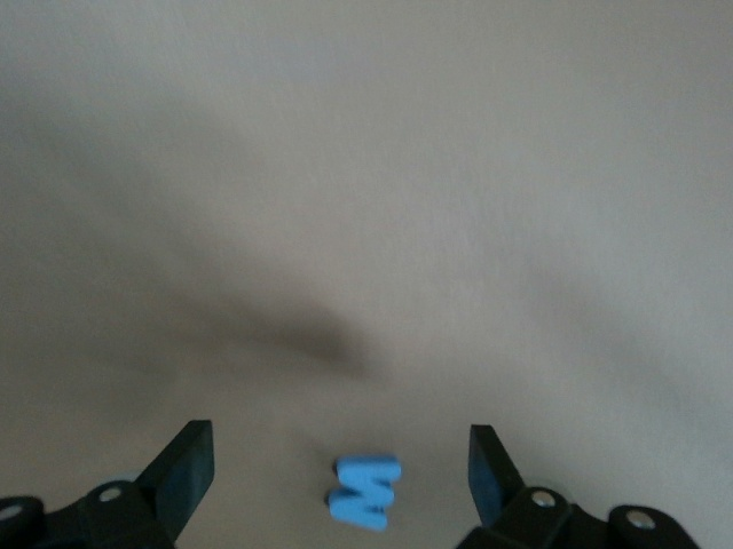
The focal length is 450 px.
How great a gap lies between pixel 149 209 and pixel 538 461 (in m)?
0.233

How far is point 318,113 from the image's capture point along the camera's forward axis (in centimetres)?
18.9

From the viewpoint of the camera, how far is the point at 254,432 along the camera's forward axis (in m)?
0.214

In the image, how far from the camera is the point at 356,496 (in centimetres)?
22.1

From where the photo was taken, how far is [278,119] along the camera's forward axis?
0.187 metres

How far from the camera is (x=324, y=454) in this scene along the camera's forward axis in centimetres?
22.1

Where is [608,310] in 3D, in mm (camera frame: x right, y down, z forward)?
(124, 16, 229)

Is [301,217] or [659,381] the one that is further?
[659,381]

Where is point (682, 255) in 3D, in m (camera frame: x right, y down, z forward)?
(0.162, -0.012, 0.229)

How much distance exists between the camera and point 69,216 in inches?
7.18

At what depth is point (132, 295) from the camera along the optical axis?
19.2 cm

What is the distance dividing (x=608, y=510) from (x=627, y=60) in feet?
0.796

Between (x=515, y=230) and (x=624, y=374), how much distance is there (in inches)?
4.11

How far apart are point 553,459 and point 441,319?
0.107 meters

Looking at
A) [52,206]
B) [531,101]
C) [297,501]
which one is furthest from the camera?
[297,501]

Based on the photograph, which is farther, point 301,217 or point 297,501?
point 297,501

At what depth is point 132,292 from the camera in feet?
0.630

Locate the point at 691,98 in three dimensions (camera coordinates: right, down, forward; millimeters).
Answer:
(155, -87, 213)

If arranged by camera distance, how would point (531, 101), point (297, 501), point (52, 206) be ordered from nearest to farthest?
point (52, 206)
point (531, 101)
point (297, 501)

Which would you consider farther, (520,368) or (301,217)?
(520,368)

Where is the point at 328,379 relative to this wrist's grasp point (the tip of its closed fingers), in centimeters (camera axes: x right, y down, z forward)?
(-1.0, -1.4, 4.9)

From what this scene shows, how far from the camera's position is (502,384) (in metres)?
0.229

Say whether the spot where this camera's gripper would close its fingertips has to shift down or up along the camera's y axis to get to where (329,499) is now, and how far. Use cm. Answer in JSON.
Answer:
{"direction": "down", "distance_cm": 4.9}

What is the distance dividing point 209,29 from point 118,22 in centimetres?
3.4

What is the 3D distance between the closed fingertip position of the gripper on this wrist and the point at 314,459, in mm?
66

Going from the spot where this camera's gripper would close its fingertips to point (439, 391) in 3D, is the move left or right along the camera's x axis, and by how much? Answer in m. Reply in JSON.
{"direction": "right", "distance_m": 0.045}

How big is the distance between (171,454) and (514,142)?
18.5cm
